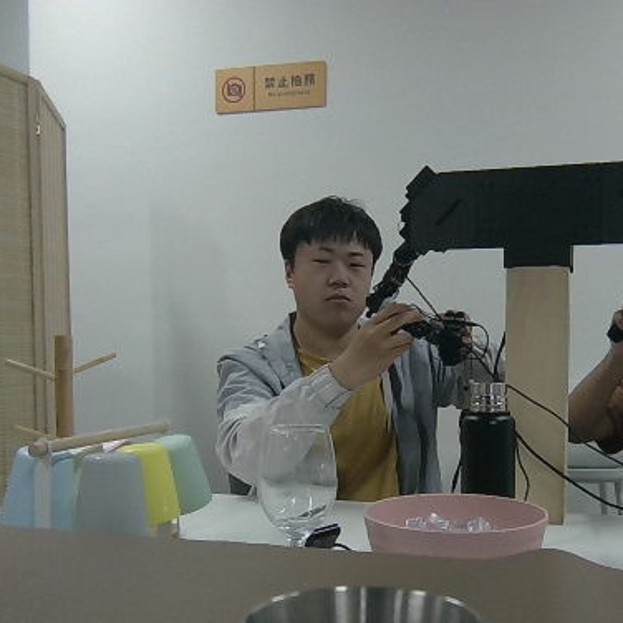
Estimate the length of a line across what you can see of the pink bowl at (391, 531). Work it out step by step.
Real span ~ 17.9 cm
Edges: (367, 526), (545, 526)
Span in pixels = 545 - 367 = 178 px
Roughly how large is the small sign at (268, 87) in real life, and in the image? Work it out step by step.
Real span ~ 38.7 cm
Edges: (216, 91), (325, 83)
Span in pixels = sqrt((325 - 216)**2 + (91 - 83)**2) = 109 px
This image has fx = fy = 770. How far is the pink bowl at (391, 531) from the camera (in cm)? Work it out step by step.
Distance from the camera = focal length * real span / span in pixels = 770 * 17.9 / 178 = 77.4 cm
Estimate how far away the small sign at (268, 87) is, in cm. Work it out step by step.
Distance from the camera = focal length * real span / span in pixels = 770 * 38.7 / 109 = 273.4 cm
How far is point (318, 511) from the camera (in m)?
0.730
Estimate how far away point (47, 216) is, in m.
1.989
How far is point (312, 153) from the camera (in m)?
2.586
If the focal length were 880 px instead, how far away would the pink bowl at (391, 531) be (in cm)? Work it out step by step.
Distance from the camera = focal length * real span / span in pixels = 880 * 17.9 / 178 = 88.5 cm
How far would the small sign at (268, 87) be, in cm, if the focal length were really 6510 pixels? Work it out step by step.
Distance from the camera = focal length * real span / span in pixels = 6510 * 38.7 / 109 = 2311.3 cm
